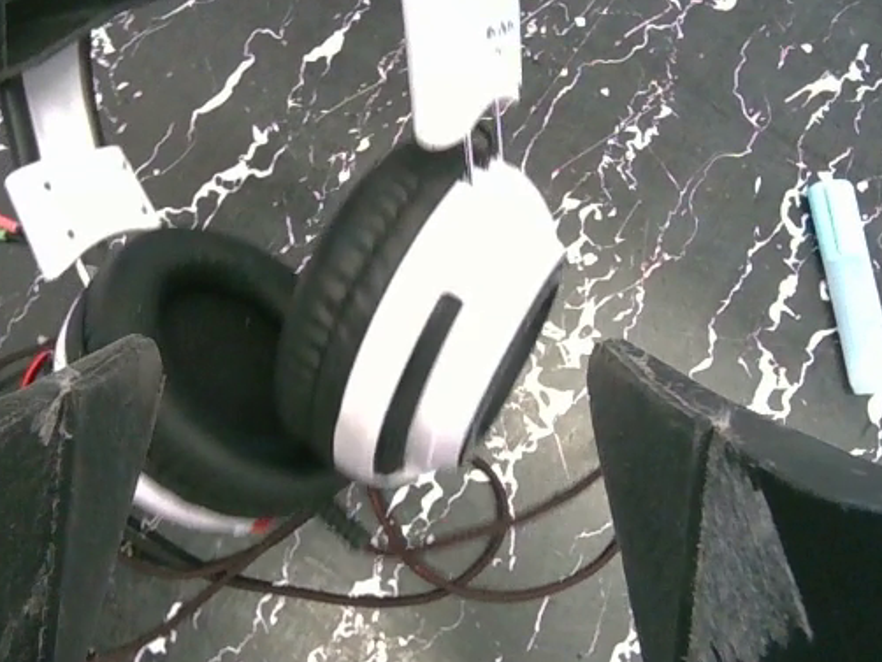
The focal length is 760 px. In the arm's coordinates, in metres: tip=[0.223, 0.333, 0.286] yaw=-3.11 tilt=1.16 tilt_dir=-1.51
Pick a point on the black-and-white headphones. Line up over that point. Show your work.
Black-and-white headphones: pixel (396, 334)
Going straight down, the gripper lands at: (386, 377)
Error right in the image ~ 0.002 m
Error up in the image ~ 0.009 m
Image right, in the arm's axes = (cos(yaw), sin(yaw)) = (cos(-3.11), sin(-3.11)) = (-1.000, -0.032)
Image up, in the arm's axes = (-sin(yaw), cos(yaw)) = (0.032, -1.000)
Move = error right * image right + error up * image up = 0.002 * (-1.000, -0.032) + 0.009 * (0.032, -1.000) = (-0.002, -0.009) m
Goal = tip + move = (0.223, 0.333) + (-0.002, -0.009) = (0.221, 0.324) m
Length of the move = sqrt((-0.002)**2 + (-0.009)**2) = 0.009 m
Lined up before moving (within 0.02 m)? 0.009 < 0.02, so yes
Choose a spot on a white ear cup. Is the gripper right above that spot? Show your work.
White ear cup: pixel (484, 257)
Going straight down, the gripper lands at: (386, 377)
Error right in the image ~ 0.024 m
Error up in the image ~ 0.028 m
Image right, in the arm's axes = (cos(yaw), sin(yaw)) = (cos(-3.11), sin(-3.11)) = (-1.000, -0.032)
Image up, in the arm's axes = (-sin(yaw), cos(yaw)) = (0.032, -1.000)
Move = error right * image right + error up * image up = 0.024 * (-1.000, -0.032) + 0.028 * (0.032, -1.000) = (-0.023, -0.029) m
Goal = tip + move = (0.223, 0.333) + (-0.023, -0.029) = (0.200, 0.304) m
Length of the move = sqrt((-0.023)**2 + (-0.029)**2) = 0.037 m
Lined up (within 0.02 m)? 0.037 >= 0.02, so no
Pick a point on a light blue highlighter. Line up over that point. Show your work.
Light blue highlighter: pixel (830, 194)
Going straight down, the gripper lands at: (386, 377)
Error right in the image ~ 0.223 m
Error up in the image ~ 0.128 m
Image right, in the arm's axes = (cos(yaw), sin(yaw)) = (cos(-3.11), sin(-3.11)) = (-1.000, -0.032)
Image up, in the arm's axes = (-sin(yaw), cos(yaw)) = (0.032, -1.000)
Move = error right * image right + error up * image up = 0.223 * (-1.000, -0.032) + 0.128 * (0.032, -1.000) = (-0.219, -0.135) m
Goal = tip + move = (0.223, 0.333) + (-0.219, -0.135) = (0.004, 0.198) m
Length of the move = sqrt((-0.219)**2 + (-0.135)**2) = 0.257 m
Lined up before moving (within 0.02 m)? 0.257 >= 0.02, so no
